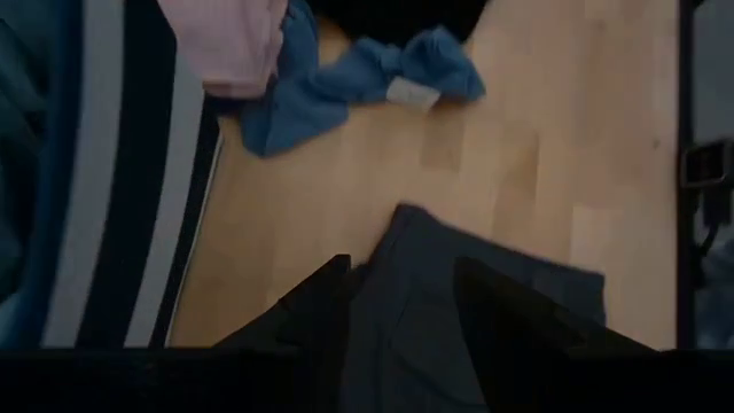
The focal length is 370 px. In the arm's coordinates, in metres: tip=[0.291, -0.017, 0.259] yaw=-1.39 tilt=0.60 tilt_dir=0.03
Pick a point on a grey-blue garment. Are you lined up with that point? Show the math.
Grey-blue garment: at (408, 371)
Spot straight below the gripper: (355, 293)
Error right in the picture ≈ 0.045 m
Error up in the picture ≈ -0.067 m
Picture right, in the arm's axes = (cos(yaw), sin(yaw)) = (cos(-1.39), sin(-1.39)) = (0.180, -0.984)
Picture up, in the arm's axes = (-sin(yaw), cos(yaw)) = (0.984, 0.180)
Move = error right × picture right + error up × picture up = 0.045 × (0.180, -0.984) + (-0.067) × (0.984, 0.180) = (-0.058, -0.056) m
Target = tip + move = (0.291, -0.017) + (-0.058, -0.056) = (0.233, -0.073) m
Distance to move = √((-0.058)² + (-0.056)²) = 0.081 m
Lined up (within 0.02 m)? 0.081 ≥ 0.02, so no
